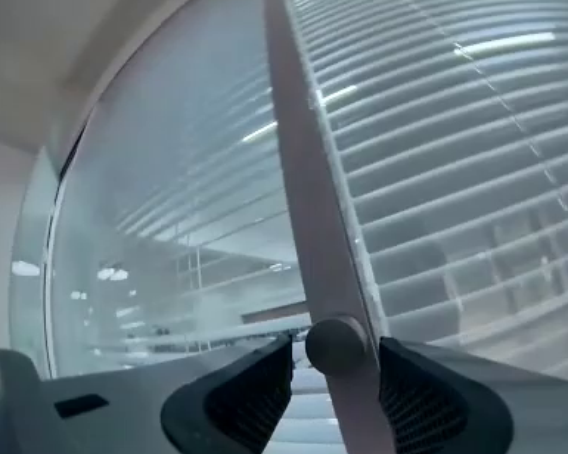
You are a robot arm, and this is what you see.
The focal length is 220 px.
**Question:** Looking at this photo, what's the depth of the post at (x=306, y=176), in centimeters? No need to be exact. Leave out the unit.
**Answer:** 15

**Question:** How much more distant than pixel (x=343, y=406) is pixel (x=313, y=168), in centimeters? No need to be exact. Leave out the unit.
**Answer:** 5

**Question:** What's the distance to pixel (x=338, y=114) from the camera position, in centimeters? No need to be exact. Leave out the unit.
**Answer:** 16

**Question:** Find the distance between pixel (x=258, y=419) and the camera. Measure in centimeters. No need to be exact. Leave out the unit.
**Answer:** 7

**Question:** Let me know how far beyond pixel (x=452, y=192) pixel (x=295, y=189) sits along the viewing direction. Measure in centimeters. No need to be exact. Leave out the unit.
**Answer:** 4

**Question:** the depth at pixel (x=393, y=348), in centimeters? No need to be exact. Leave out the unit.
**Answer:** 8

